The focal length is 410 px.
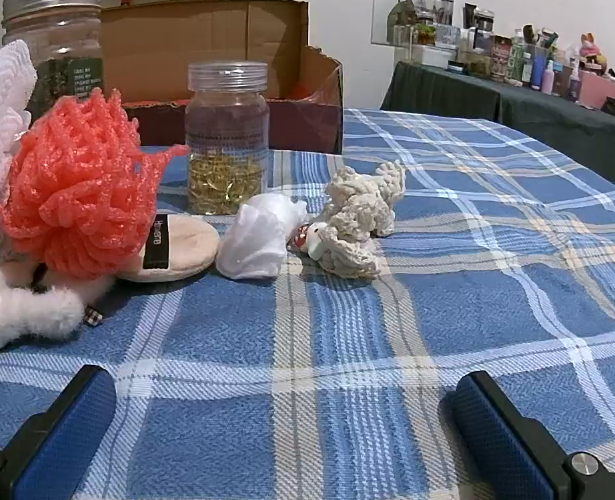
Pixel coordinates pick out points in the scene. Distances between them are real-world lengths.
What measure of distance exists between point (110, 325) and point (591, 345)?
0.180m

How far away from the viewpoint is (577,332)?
0.138 metres

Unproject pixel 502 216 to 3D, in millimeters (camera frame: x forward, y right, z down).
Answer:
(227, 117, -20)

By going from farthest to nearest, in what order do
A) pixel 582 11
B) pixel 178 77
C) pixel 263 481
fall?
pixel 582 11 → pixel 178 77 → pixel 263 481

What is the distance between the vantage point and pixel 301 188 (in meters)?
0.244

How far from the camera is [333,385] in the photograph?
11.4 cm

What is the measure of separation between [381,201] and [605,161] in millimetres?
976

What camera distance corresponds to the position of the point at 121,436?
9.1cm

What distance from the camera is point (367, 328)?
0.137 m

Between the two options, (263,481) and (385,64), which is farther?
(385,64)

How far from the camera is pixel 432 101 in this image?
1033mm

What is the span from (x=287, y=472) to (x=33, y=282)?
11.3 cm

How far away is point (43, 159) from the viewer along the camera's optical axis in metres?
0.108

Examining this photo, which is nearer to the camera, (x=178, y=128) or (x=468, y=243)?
(x=468, y=243)

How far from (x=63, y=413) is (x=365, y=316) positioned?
10.2cm

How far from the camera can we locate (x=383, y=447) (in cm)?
9.5

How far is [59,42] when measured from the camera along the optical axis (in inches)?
6.16

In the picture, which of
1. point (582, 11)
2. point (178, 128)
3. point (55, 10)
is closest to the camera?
point (55, 10)

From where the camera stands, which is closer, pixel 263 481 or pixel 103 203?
pixel 263 481

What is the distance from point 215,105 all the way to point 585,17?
1853mm

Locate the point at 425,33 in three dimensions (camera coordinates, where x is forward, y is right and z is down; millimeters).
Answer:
(1222, 410, -733)

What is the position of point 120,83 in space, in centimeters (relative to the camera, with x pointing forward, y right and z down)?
(48.9, -25.2, -22.9)

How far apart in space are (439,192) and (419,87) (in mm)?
999
